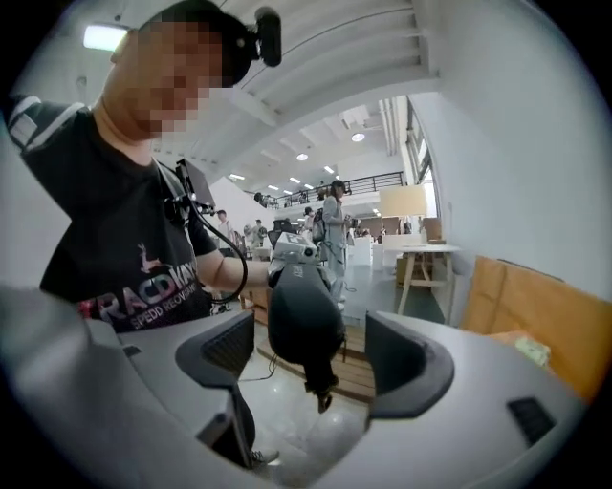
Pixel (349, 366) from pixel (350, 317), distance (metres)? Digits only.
0.552
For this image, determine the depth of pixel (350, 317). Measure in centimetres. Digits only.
144.5
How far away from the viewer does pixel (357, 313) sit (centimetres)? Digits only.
150.7
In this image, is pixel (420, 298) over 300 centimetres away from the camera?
no
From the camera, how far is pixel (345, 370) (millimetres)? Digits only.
915
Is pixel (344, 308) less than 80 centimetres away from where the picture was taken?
no
